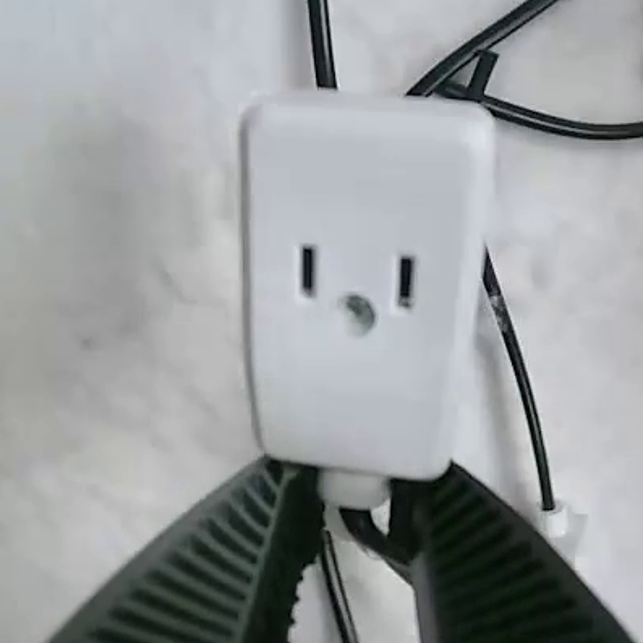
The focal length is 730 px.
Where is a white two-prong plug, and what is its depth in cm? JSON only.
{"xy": [368, 190], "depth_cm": 9.1}
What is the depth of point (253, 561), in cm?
9.5
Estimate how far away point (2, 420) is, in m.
0.232
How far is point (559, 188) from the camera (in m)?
0.205
